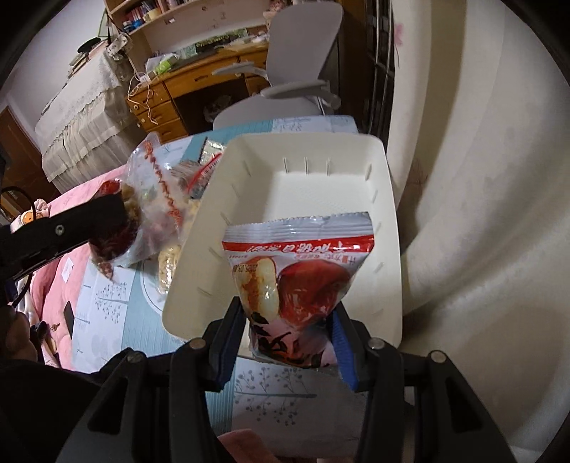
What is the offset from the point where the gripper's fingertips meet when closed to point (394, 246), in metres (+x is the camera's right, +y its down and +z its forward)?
(0.114, -0.036, 0.082)

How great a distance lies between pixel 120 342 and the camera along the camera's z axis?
282 mm

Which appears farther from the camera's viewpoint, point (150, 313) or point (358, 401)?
point (150, 313)

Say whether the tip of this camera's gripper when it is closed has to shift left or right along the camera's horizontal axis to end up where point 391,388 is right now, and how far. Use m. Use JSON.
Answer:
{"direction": "right", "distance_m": 0.031}

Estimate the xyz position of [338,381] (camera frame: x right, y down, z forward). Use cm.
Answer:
(6.5, 16.8, 22.7)

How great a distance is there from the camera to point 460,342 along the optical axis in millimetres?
137

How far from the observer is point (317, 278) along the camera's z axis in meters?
0.09

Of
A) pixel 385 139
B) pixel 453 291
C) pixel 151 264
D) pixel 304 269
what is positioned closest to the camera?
pixel 304 269

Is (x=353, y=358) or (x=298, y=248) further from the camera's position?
(x=298, y=248)

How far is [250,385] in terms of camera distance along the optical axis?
0.779ft

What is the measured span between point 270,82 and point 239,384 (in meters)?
1.22

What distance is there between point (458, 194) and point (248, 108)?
104.1cm

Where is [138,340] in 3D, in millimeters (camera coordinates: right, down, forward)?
(-249, 161, 281)

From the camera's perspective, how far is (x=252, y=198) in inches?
14.54

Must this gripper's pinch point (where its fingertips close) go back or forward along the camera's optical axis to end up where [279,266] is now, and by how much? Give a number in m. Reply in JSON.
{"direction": "back", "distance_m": 0.032}

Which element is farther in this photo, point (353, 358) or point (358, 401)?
point (358, 401)

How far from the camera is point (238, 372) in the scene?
24.7cm

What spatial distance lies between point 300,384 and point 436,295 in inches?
7.43

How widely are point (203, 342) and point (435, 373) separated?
0.293 feet

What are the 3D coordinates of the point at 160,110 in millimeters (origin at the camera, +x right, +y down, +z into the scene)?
(-821, -889, 1058)

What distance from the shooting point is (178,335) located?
7.99 inches

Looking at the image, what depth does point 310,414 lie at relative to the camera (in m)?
0.21

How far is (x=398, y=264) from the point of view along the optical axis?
0.20 meters

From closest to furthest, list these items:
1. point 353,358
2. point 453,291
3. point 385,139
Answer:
point 353,358 → point 453,291 → point 385,139

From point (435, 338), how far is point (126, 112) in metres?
1.88

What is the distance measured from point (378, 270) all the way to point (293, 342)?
20.6cm

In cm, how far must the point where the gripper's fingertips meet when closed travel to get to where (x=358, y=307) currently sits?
17.0
